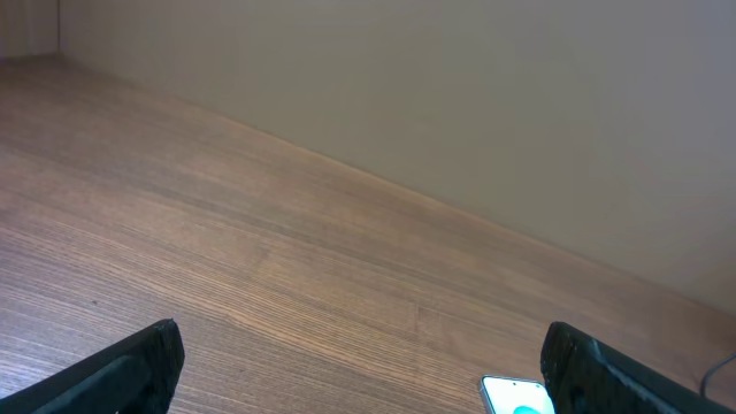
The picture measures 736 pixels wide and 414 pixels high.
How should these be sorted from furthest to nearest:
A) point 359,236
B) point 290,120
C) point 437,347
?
point 290,120 > point 359,236 > point 437,347

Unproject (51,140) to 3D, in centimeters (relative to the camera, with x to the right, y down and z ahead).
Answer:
(-35.1, -7.4, 40.7)

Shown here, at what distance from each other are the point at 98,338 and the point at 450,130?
506 mm

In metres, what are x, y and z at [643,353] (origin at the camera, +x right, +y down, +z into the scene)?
(0.349, 0.185, 0.468)

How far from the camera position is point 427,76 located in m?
0.56

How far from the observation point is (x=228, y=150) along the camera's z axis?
53.2cm

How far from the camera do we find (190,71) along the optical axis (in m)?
0.59

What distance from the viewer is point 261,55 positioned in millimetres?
571

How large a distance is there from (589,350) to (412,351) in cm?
27.9

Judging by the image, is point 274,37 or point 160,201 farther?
point 274,37

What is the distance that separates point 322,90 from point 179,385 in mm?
458

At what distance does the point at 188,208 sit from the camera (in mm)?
393

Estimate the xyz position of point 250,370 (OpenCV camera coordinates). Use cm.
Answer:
(-8.5, 11.7, 26.7)

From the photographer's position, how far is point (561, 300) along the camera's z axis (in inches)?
19.94

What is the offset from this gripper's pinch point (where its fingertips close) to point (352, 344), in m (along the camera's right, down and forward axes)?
(-0.013, 0.083, 0.225)

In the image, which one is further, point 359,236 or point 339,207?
point 339,207

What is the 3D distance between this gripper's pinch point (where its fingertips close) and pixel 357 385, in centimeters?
21.8

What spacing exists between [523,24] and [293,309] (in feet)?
1.57

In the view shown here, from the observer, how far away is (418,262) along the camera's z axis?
1.512 feet

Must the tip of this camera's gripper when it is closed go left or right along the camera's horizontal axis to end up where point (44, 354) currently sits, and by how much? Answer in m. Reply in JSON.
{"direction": "left", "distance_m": 0.199}

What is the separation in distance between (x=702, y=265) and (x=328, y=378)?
712mm

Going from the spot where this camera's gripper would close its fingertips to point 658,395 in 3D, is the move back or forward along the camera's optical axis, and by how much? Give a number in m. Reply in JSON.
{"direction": "back", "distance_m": 0.035}

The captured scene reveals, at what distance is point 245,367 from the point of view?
0.879 ft

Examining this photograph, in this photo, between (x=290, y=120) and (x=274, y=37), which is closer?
(x=274, y=37)

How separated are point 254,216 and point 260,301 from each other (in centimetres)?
12.8

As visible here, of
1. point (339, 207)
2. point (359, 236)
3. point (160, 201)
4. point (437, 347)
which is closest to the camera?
point (437, 347)

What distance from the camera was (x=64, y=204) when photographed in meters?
0.34
